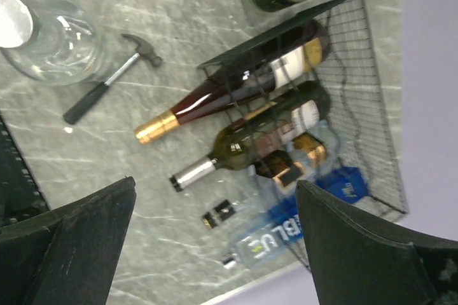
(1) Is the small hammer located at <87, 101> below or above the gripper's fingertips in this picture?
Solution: above
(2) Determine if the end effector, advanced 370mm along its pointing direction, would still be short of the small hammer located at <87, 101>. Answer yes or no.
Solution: no
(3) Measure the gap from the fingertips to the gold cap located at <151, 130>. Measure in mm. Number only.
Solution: 275
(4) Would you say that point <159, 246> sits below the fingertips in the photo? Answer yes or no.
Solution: yes
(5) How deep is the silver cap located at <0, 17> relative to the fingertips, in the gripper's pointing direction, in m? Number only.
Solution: 0.087
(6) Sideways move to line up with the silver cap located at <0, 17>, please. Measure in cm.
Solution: 13.1 left
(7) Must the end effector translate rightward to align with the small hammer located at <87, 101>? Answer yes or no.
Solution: no
